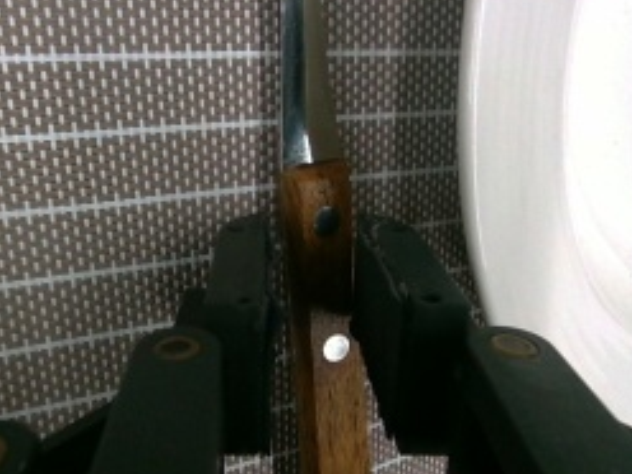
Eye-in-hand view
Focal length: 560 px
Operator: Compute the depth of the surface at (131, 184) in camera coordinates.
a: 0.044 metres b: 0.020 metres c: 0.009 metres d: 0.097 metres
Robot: d: 0.097 metres
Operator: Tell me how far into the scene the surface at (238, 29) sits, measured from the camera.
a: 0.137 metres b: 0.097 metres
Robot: b: 0.097 metres
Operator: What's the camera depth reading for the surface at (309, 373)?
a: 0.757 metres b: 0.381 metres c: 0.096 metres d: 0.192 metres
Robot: c: 0.096 metres
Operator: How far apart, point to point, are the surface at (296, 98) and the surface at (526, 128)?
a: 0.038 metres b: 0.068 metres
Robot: a: 0.038 metres
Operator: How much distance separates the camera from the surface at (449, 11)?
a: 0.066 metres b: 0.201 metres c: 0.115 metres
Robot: c: 0.115 metres
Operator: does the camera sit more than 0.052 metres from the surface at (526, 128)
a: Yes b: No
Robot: a: Yes
